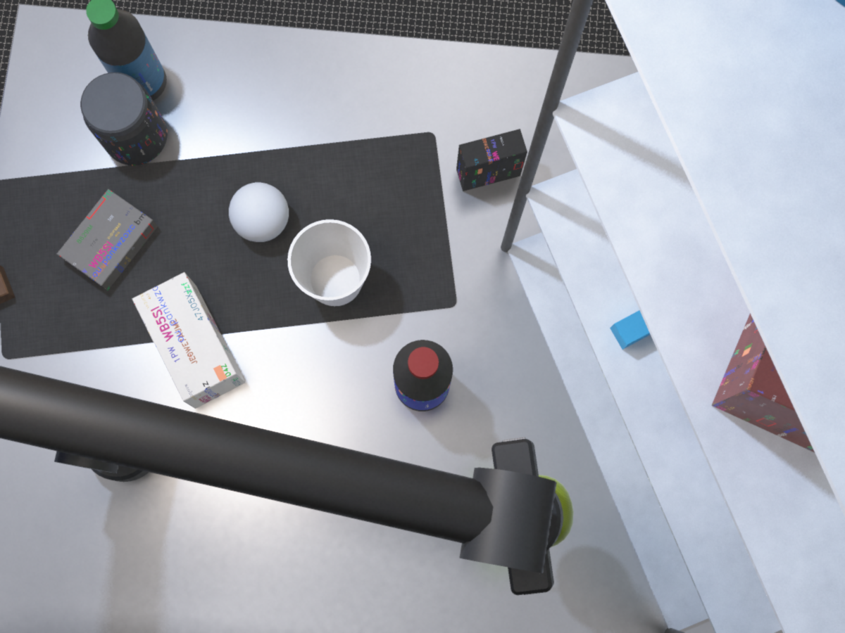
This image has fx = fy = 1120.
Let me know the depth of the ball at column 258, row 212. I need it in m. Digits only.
1.22
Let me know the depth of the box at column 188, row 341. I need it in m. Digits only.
1.19
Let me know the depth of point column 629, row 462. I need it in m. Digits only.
1.23
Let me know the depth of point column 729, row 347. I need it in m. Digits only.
0.83
